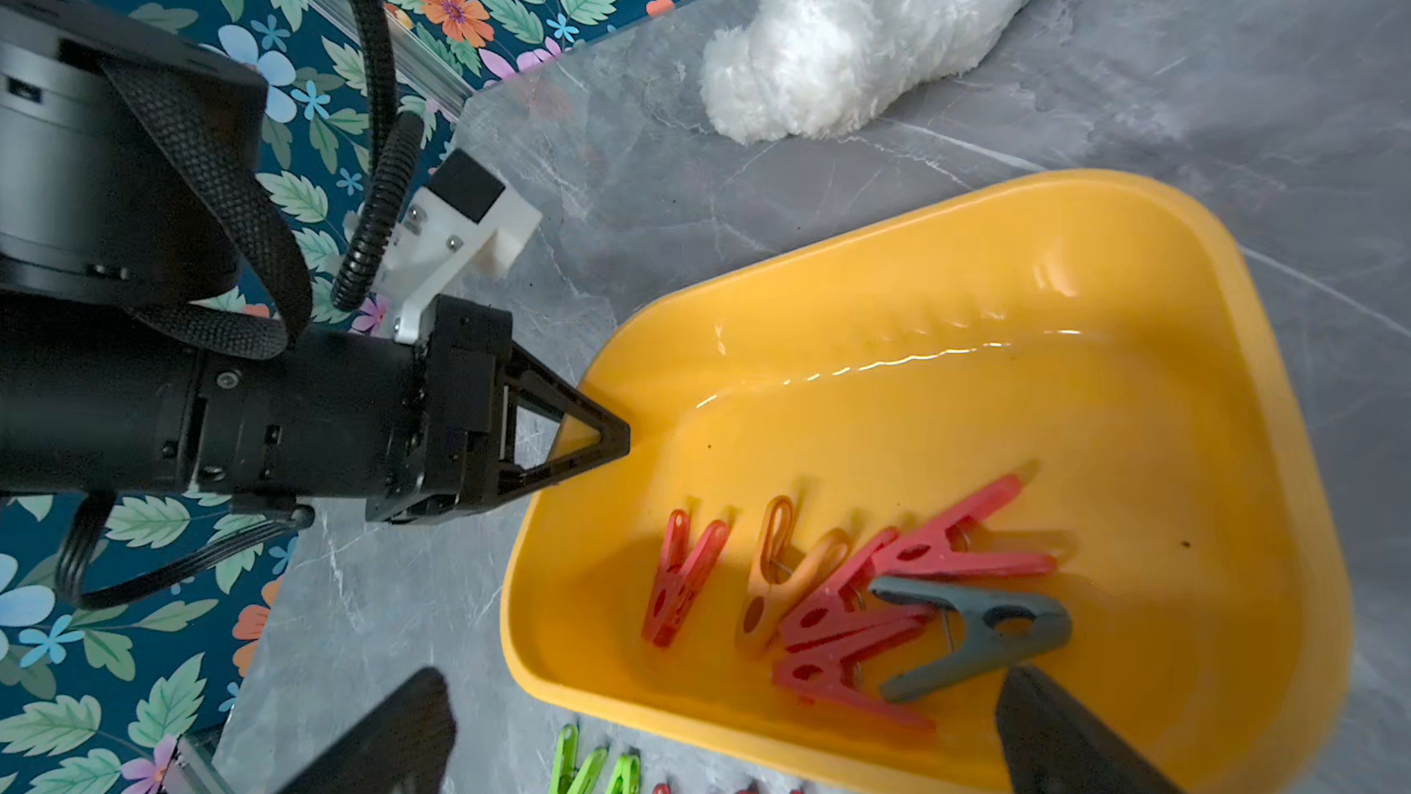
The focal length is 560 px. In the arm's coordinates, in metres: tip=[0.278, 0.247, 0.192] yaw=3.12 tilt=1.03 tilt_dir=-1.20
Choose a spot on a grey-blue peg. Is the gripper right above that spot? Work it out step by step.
Grey-blue peg: at (978, 627)
Going straight down, the gripper lands at: (929, 688)
Error right in the picture ≈ 0.021 m
Error up in the picture ≈ 0.019 m
Picture right, in the arm's axes = (cos(yaw), sin(yaw)) = (cos(3.12), sin(3.12)) = (-1.000, 0.022)
Picture up, in the arm's axes = (-sin(yaw), cos(yaw)) = (-0.022, -1.000)
Move = error right · picture right + error up · picture up = 0.021 · (-1.000, 0.022) + 0.019 · (-0.022, -1.000) = (-0.021, -0.019) m
Goal = tip + move = (0.278, 0.247) + (-0.021, -0.019) = (0.257, 0.228) m
Length of the move = √((-0.021)² + (-0.019)²) = 0.028 m
Lined up (within 0.02 m)? 0.028 ≥ 0.02, so no
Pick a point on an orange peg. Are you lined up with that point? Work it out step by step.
Orange peg: at (778, 574)
Going straight down, the gripper lands at: (929, 688)
Error right in the picture ≈ -0.064 m
Error up in the picture ≈ 0.044 m
Picture right, in the arm's axes = (cos(yaw), sin(yaw)) = (cos(3.12), sin(3.12)) = (-1.000, 0.022)
Picture up, in the arm's axes = (-sin(yaw), cos(yaw)) = (-0.022, -1.000)
Move = error right · picture right + error up · picture up = -0.064 · (-1.000, 0.022) + 0.044 · (-0.022, -1.000) = (0.063, -0.045) m
Goal = tip + move = (0.278, 0.247) + (0.063, -0.045) = (0.341, 0.202) m
Length of the move = √(0.063² + (-0.045)²) = 0.077 m
Lined up (within 0.02 m)? 0.077 ≥ 0.02, so no
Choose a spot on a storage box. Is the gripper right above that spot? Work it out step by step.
Storage box: at (968, 428)
Going straight down, the gripper lands at: (929, 688)
Error right in the picture ≈ 0.029 m
Error up in the picture ≈ 0.095 m
Picture right, in the arm's axes = (cos(yaw), sin(yaw)) = (cos(3.12), sin(3.12)) = (-1.000, 0.022)
Picture up, in the arm's axes = (-sin(yaw), cos(yaw)) = (-0.022, -1.000)
Move = error right · picture right + error up · picture up = 0.029 · (-1.000, 0.022) + 0.095 · (-0.022, -1.000) = (-0.031, -0.094) m
Goal = tip + move = (0.278, 0.247) + (-0.031, -0.094) = (0.247, 0.153) m
Length of the move = √((-0.031)² + (-0.094)²) = 0.099 m
Lined up (within 0.02 m)? 0.099 ≥ 0.02, so no
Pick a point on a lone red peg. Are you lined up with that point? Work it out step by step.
Lone red peg: at (679, 584)
Going straight down, the gripper lands at: (929, 688)
Error right in the picture ≈ -0.115 m
Error up in the picture ≈ 0.042 m
Picture right, in the arm's axes = (cos(yaw), sin(yaw)) = (cos(3.12), sin(3.12)) = (-1.000, 0.022)
Picture up, in the arm's axes = (-sin(yaw), cos(yaw)) = (-0.022, -1.000)
Move = error right · picture right + error up · picture up = -0.115 · (-1.000, 0.022) + 0.042 · (-0.022, -1.000) = (0.114, -0.045) m
Goal = tip + move = (0.278, 0.247) + (0.114, -0.045) = (0.392, 0.202) m
Length of the move = √(0.114² + (-0.045)²) = 0.123 m
Lined up (within 0.02 m)? 0.123 ≥ 0.02, so no
